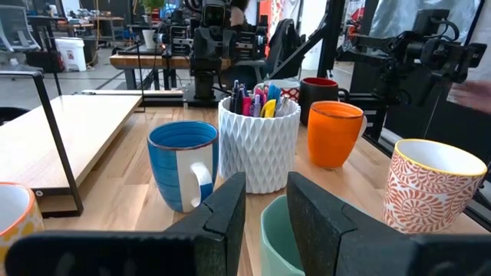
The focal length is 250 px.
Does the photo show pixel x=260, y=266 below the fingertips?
Yes.
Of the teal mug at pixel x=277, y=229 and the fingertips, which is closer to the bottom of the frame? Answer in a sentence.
The teal mug at pixel x=277, y=229 is nearer the bottom of the frame than the fingertips.
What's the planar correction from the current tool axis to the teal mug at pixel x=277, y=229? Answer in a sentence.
Before approaching the teal mug at pixel x=277, y=229, the arm must first move 1.4 cm to the right and 8.1 cm down.
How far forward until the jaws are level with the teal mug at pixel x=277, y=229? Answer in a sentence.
The gripper's remaining advance to be level with the teal mug at pixel x=277, y=229 is 6.7 cm.
